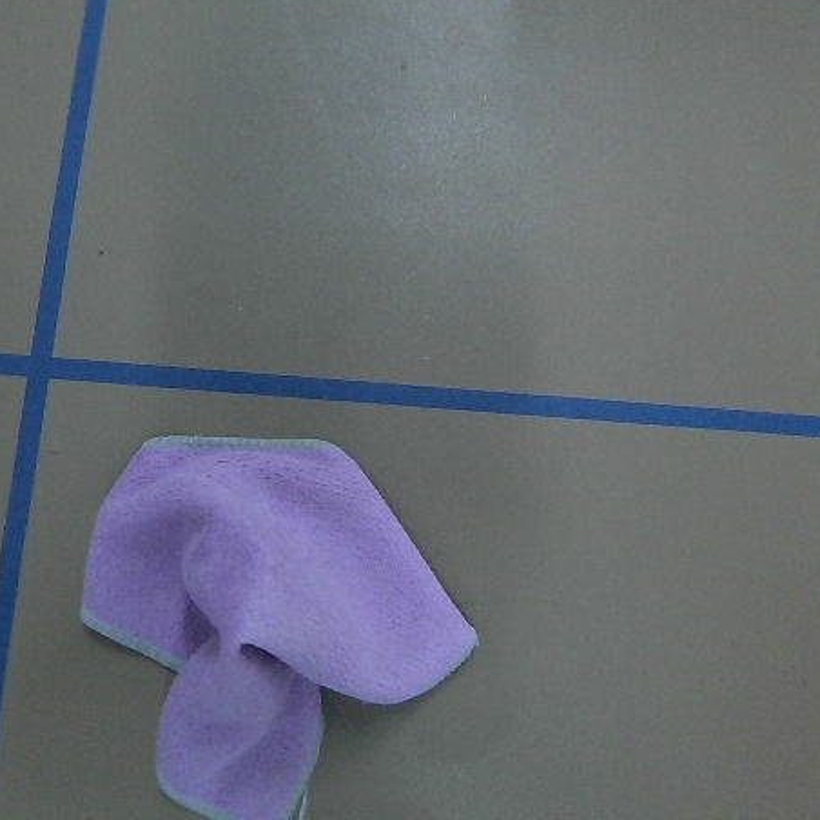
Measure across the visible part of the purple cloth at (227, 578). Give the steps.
Actual span ~ 14.0 cm
Endpoints: (140, 451), (320, 713)
Span in pixels = sqrt((320 - 140)**2 + (713 - 451)**2) = 318 px
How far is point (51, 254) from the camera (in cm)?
39.7
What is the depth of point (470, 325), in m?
0.400
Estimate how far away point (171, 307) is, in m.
0.396
